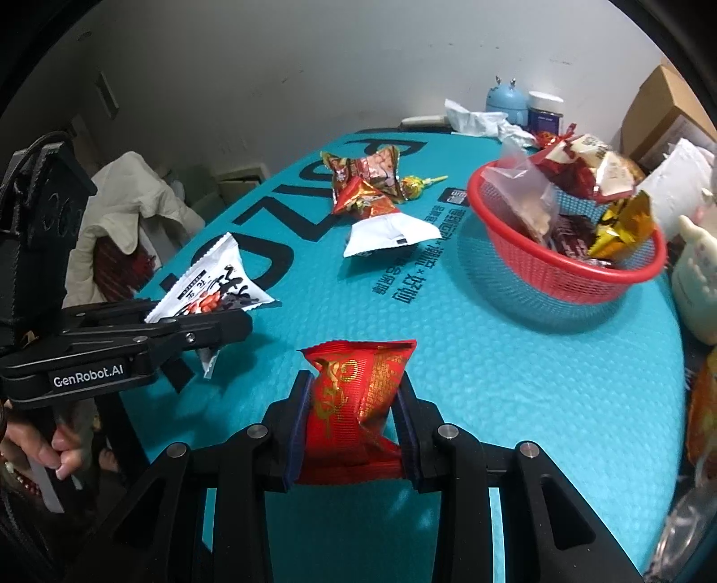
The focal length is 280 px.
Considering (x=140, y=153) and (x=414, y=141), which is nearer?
(x=414, y=141)

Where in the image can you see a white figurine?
[699,287]

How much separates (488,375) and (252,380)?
16.3 centimetres

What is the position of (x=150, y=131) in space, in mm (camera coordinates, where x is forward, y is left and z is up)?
(1029, 1177, 1016)

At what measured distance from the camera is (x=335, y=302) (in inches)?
8.68

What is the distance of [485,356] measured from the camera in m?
0.16

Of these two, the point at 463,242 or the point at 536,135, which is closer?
the point at 463,242

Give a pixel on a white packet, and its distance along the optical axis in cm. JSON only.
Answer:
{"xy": [390, 233], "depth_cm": 21.2}

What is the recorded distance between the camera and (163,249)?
64.1 centimetres

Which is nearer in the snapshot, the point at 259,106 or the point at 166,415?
the point at 166,415

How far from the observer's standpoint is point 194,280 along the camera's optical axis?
0.15 metres

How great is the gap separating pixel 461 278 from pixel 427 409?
141mm

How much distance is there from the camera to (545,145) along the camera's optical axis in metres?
0.30

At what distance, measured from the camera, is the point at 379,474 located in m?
0.09

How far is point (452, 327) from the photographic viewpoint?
18.0cm

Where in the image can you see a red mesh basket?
(583, 278)

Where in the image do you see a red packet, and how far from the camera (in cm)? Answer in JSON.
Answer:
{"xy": [354, 404], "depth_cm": 9.1}

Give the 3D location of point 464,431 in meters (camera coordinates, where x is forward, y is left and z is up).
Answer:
(0.076, -0.035, -0.039)

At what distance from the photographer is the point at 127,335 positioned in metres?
0.09

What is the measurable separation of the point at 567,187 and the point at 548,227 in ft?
0.14

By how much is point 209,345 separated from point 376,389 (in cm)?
8.8
